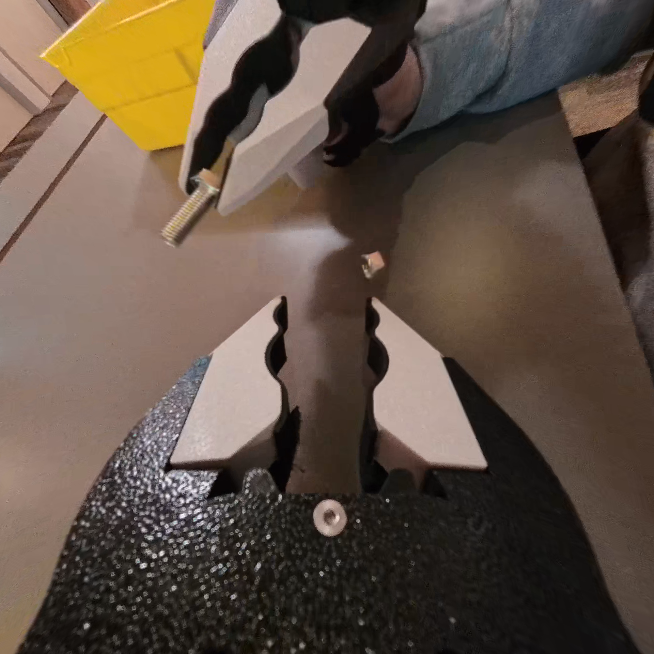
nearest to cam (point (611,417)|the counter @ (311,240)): point (611,417)
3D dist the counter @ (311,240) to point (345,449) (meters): 0.147
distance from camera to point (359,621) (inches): 1.5
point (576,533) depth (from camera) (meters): 0.051
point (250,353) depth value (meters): 0.094
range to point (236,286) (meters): 0.210
